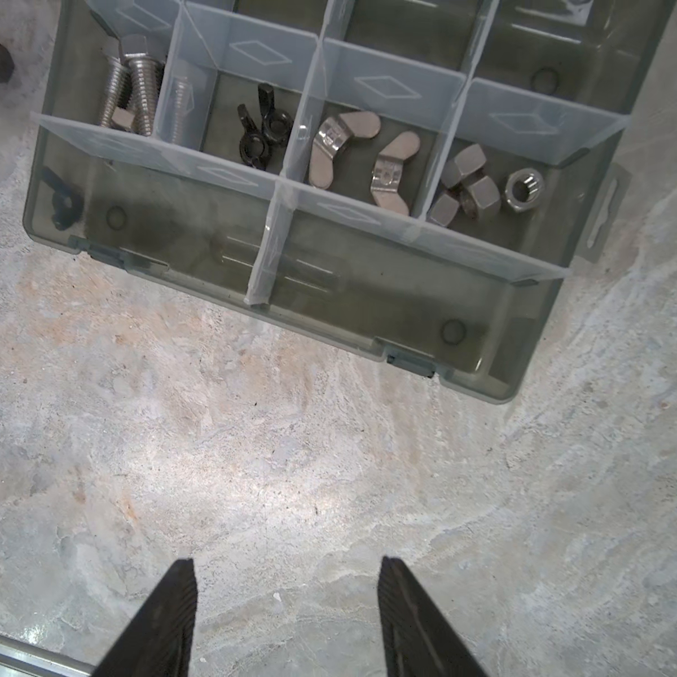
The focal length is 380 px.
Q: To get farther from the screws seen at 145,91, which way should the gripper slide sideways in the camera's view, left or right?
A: Right.
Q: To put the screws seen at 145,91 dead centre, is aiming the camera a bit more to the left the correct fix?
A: Yes.
